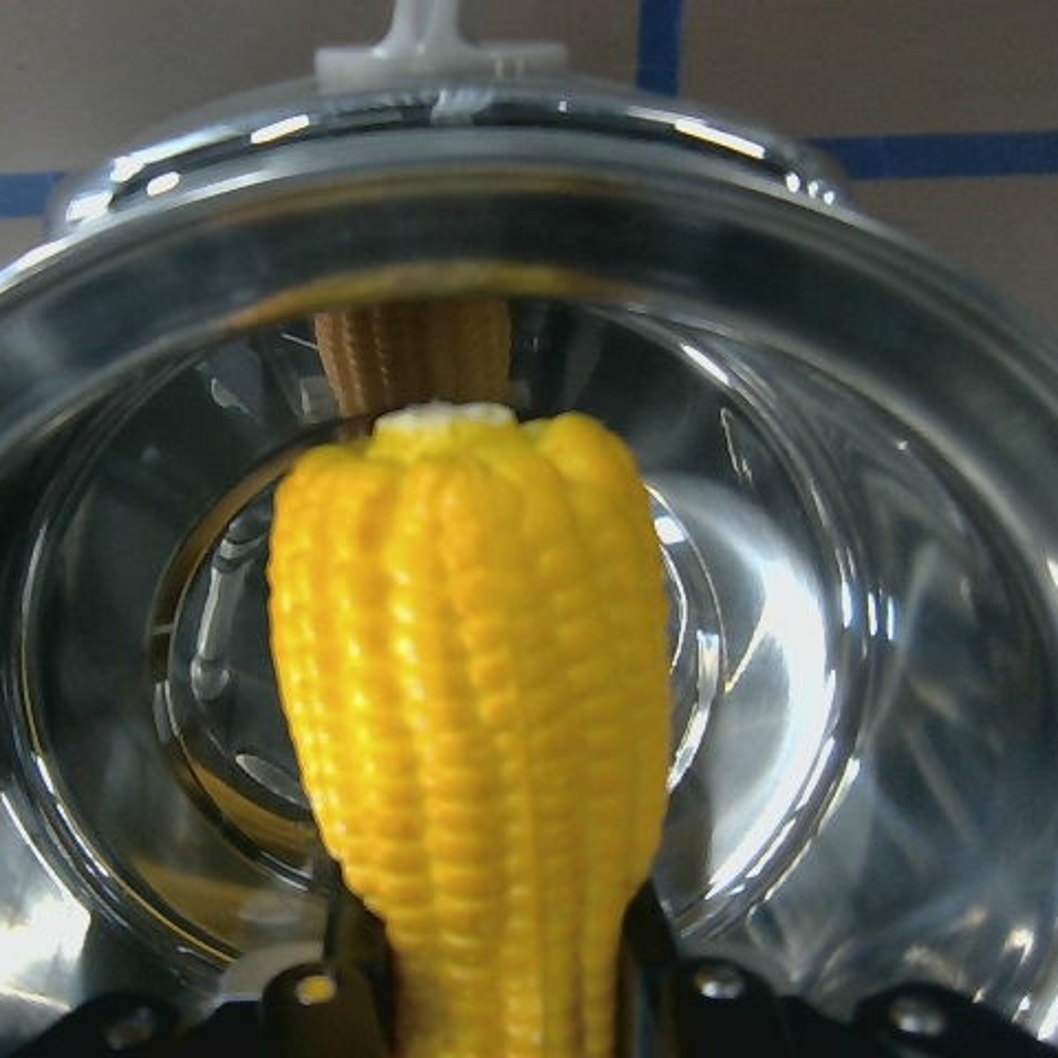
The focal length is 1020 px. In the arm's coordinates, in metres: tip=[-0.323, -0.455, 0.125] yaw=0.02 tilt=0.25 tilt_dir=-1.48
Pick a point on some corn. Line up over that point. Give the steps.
Corn: pixel (470, 706)
Spot straight below the gripper: (440, 580)
Gap right in the picture: about -0.005 m, after correcting for the viewing angle (in raw pixels, the point is right of the landing spot)
Gap up in the picture: about 0.050 m, after correcting for the viewing angle (in raw pixels, the point is below the landing spot)
Picture right, in the arm's axes = (cos(yaw), sin(yaw)) = (cos(0.02), sin(0.02)) = (1.000, 0.020)
Picture up, in the arm's axes = (-sin(yaw), cos(yaw)) = (-0.020, 1.000)
Move = gap right * picture right + gap up * picture up = -0.005 * (1.000, 0.020) + 0.050 * (-0.020, 1.000) = (-0.006, 0.050) m
Goal = tip + move = (-0.323, -0.455) + (-0.006, 0.050) = (-0.329, -0.405) m
Distance to move = sqrt((-0.006)^2 + 0.050^2) = 0.050 m
Lined up to begin with (within 0.02 m)? 0.050 >= 0.02, so no
